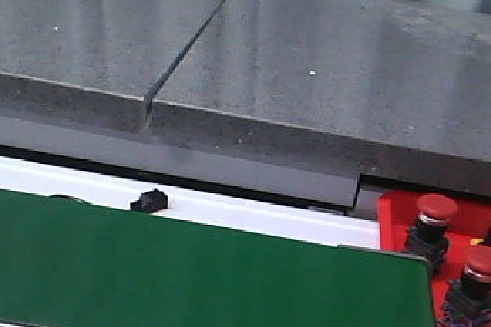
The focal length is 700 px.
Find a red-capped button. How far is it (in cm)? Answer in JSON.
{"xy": [434, 205], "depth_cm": 63.6}
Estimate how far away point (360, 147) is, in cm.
69.7
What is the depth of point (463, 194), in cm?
73.3
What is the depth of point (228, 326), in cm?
46.9
